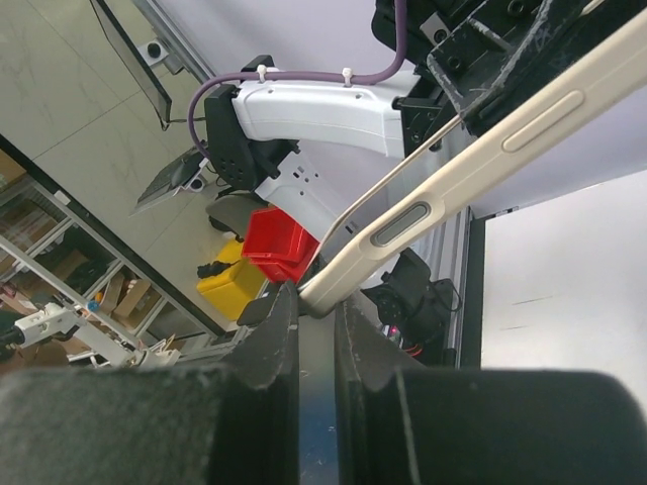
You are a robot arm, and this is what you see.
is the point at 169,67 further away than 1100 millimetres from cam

no

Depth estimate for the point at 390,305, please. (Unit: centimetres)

approx. 52.9 centimetres

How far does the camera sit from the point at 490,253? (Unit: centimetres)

approx. 63.9 centimetres

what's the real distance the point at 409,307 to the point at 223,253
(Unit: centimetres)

approx. 257.0 centimetres

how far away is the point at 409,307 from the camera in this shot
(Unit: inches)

approx. 20.6 inches

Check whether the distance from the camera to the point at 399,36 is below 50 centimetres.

yes

